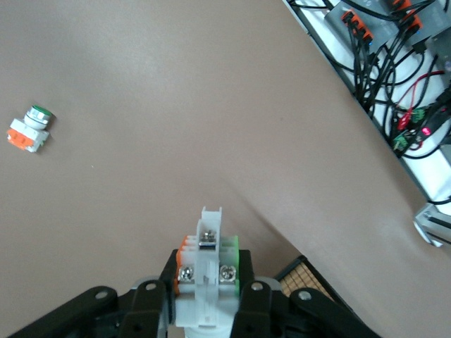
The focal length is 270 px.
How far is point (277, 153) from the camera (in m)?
0.458
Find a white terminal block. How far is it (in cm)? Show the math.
Pixel: (207, 299)
Opposite edges: (177, 272), (237, 274)
Size in the image = √((237 − 177)² + (274 − 272)²) = 60 px
Actual size ≈ 2.9 cm
Depth = focal length × actual size / size in the image = 270 × 2.9 / 60 = 13.1 cm
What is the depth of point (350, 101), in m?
0.459
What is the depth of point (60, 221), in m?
0.437
